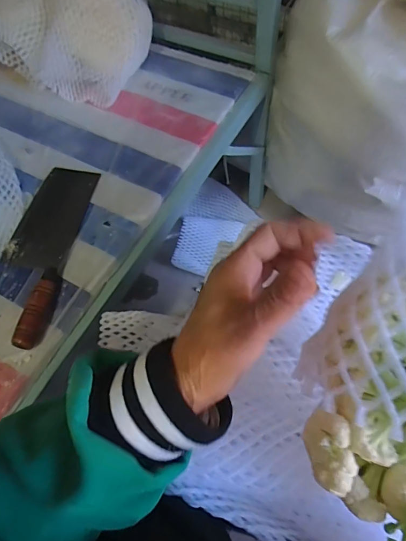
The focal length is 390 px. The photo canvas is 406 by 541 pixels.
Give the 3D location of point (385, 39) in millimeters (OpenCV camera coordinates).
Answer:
(265, -333, 571)

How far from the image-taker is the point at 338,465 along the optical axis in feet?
0.664

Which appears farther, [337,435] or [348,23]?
[348,23]

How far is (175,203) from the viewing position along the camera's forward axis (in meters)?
0.622

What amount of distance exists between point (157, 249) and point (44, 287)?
0.567 feet

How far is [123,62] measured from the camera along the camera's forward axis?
69.2 centimetres

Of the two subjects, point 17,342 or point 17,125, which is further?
point 17,125

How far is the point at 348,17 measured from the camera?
0.570m

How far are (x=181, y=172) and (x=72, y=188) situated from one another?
0.549 ft

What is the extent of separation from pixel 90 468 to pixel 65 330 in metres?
0.309

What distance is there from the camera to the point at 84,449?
0.711 feet

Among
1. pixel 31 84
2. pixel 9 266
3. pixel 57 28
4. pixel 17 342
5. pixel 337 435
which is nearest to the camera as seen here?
pixel 337 435

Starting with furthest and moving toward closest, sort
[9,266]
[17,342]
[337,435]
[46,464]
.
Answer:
1. [9,266]
2. [17,342]
3. [46,464]
4. [337,435]

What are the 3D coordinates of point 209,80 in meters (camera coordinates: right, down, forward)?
(0.012, -0.353, 0.744)

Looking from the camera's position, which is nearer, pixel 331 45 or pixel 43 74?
pixel 331 45

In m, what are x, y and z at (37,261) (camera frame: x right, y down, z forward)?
(-0.221, -0.011, 0.538)

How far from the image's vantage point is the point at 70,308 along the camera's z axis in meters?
0.512

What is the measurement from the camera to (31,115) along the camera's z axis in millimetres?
701

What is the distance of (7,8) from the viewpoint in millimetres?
652

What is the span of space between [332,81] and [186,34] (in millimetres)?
340

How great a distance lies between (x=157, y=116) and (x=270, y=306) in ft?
1.836

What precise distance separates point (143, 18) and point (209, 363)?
0.705 m

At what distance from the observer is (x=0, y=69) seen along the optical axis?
30.59 inches
